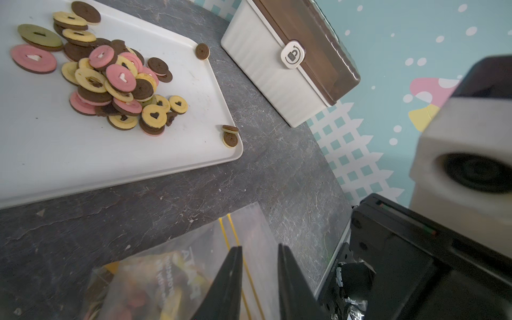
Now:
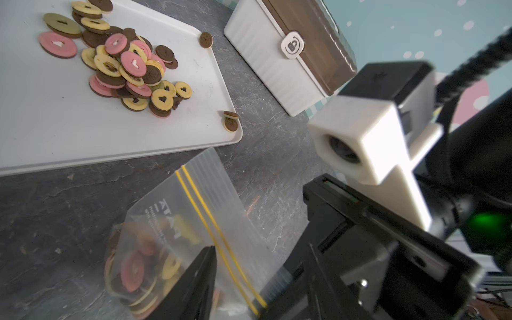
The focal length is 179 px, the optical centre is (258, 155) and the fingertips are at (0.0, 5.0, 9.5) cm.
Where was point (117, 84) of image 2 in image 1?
[102, 100]
